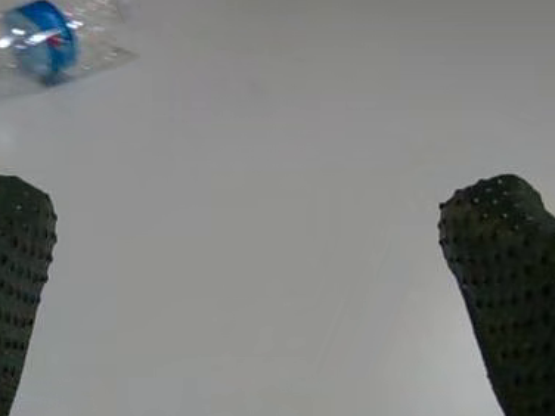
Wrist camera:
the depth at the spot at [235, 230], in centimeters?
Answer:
25.4 centimeters.
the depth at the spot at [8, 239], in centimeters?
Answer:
7.7 centimeters.
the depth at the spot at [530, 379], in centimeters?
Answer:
8.5 centimeters.
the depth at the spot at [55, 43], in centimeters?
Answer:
34.6 centimeters.
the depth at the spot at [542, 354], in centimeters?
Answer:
8.2 centimeters.
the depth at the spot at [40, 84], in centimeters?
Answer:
35.2 centimeters.
